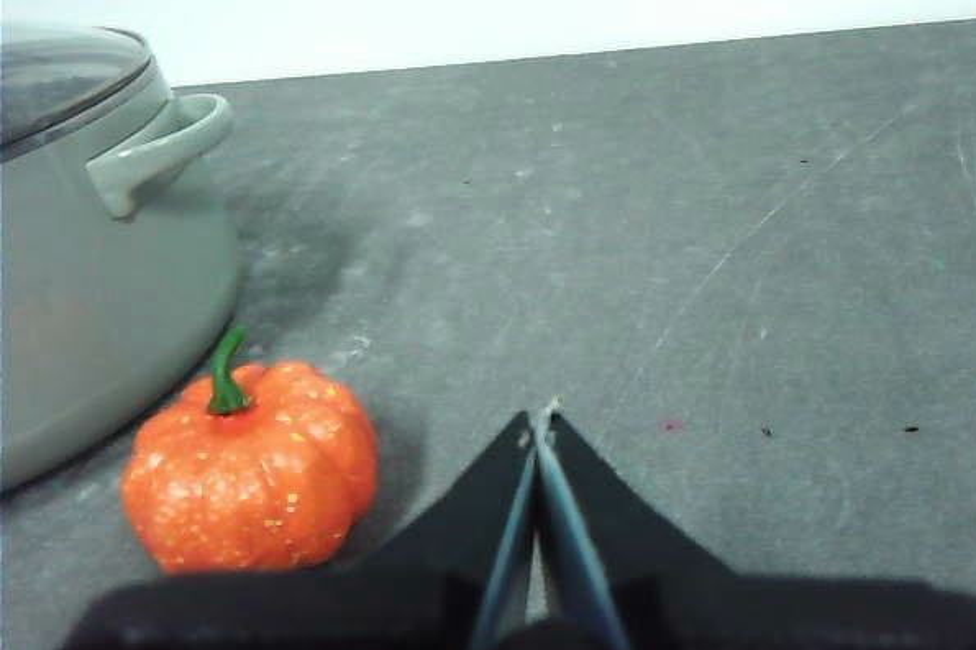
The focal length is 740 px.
Q1. Picture-wise, is the pot seen at [122, 271] up or down from the orange pumpkin?
A1. Up

Q2. Tell me if the fingertips are on the left or right side of the orange pumpkin as seen in the image.
A2. Right

Q3. Would the fingertips overshoot the pot seen at [122, 271] if the gripper advanced 300 millimeters?
A3. Yes

